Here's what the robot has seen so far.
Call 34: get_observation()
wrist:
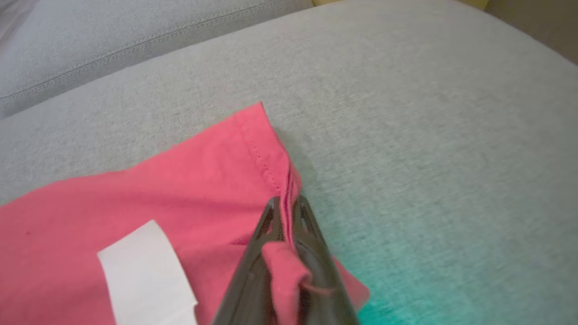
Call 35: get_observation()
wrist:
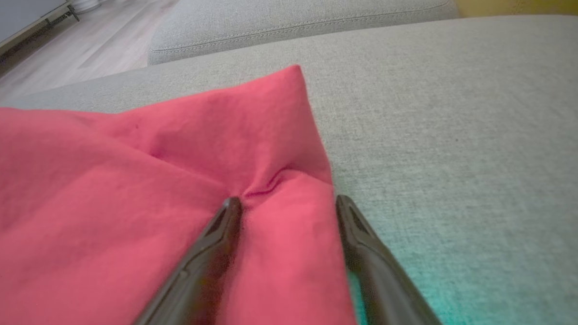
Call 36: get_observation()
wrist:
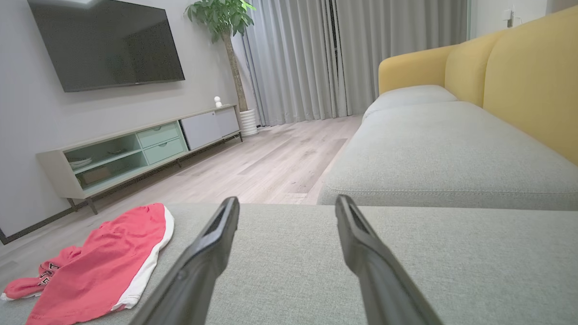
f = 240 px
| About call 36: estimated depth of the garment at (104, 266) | 34.1 cm |
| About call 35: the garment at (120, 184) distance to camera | 8.9 cm |
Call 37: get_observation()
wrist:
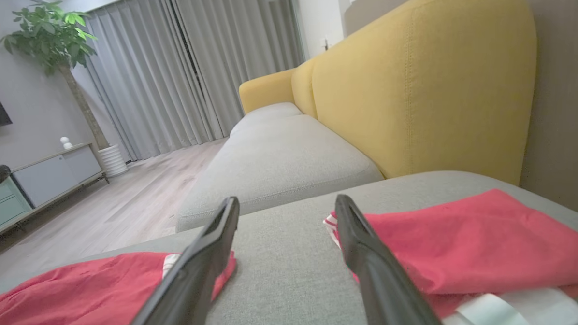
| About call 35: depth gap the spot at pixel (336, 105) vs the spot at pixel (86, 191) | 6.5 cm |
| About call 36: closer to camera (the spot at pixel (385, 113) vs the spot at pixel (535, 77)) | the spot at pixel (535, 77) |
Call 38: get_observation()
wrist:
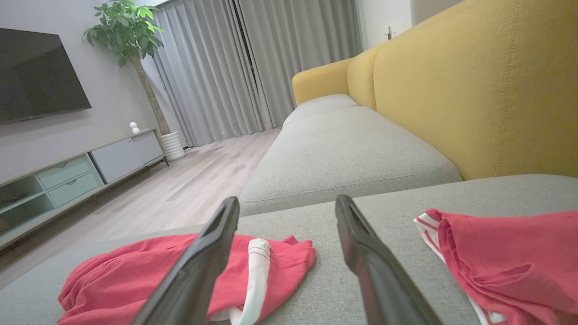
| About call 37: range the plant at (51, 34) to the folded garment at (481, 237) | 372.8 cm |
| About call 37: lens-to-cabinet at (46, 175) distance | 195.8 cm |
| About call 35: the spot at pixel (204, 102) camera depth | 9.9 cm |
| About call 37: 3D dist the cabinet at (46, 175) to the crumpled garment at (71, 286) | 253.7 cm |
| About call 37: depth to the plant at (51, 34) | 242.3 cm |
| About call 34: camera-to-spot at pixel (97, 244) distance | 10.8 cm |
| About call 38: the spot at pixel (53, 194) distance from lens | 168.3 cm |
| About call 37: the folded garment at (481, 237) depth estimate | 20.9 cm |
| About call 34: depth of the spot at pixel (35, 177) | 14.8 cm |
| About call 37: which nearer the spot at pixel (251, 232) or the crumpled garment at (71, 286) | the crumpled garment at (71, 286) |
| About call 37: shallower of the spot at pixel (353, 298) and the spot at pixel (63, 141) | the spot at pixel (353, 298) |
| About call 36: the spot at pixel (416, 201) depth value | 50.5 cm |
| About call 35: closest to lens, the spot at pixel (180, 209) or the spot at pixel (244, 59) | the spot at pixel (180, 209) |
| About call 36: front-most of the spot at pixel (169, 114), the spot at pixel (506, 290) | the spot at pixel (506, 290) |
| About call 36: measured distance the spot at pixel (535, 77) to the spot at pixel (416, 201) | 64.8 cm |
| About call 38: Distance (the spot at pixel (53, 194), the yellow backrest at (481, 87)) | 249.6 cm |
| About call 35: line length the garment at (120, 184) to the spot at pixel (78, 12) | 343.9 cm |
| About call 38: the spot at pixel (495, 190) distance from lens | 34.4 cm |
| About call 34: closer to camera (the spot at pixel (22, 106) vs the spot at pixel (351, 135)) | the spot at pixel (351, 135) |
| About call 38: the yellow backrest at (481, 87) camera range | 47.9 cm |
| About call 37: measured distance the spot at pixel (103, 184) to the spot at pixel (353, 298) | 334.4 cm |
